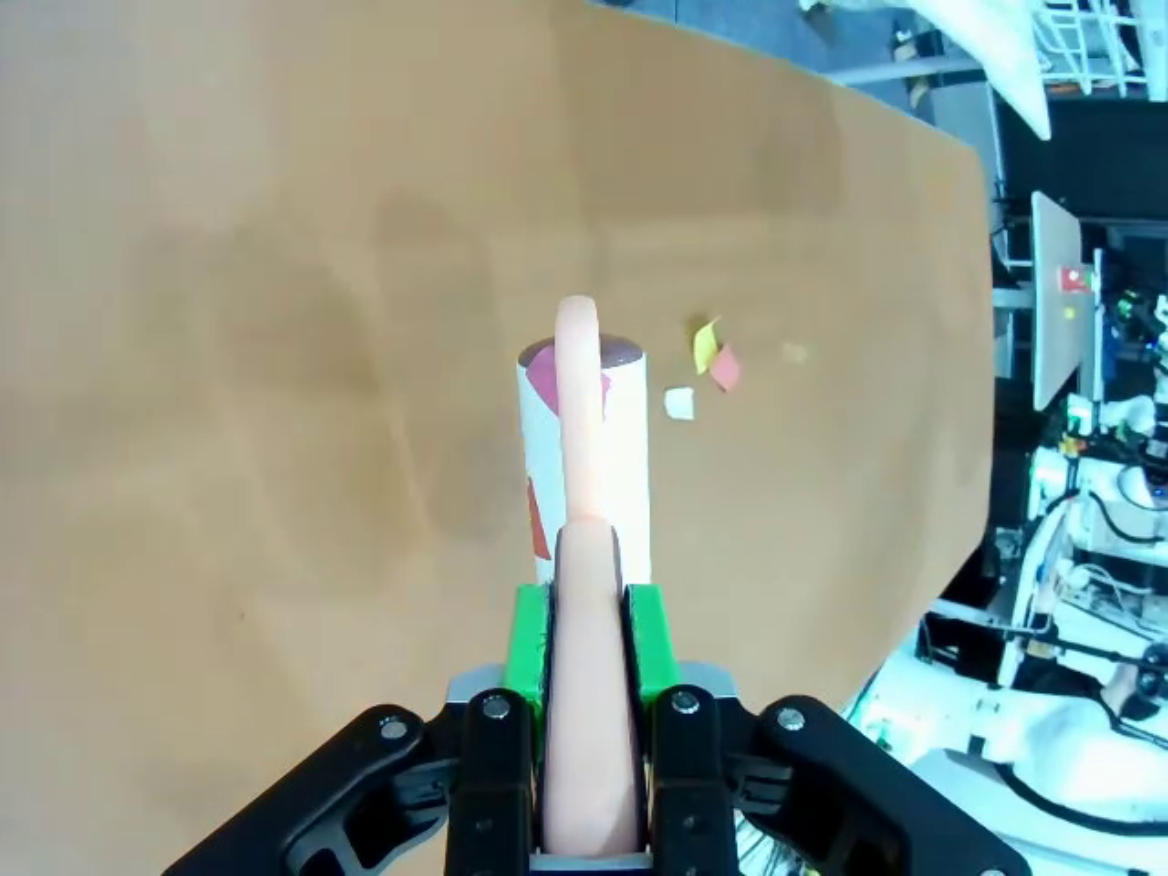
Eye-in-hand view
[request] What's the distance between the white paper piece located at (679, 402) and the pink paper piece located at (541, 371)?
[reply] 7.4 inches
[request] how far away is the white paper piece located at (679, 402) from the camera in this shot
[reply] 14.6 inches
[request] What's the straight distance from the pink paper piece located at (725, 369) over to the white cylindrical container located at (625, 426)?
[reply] 8.6 inches
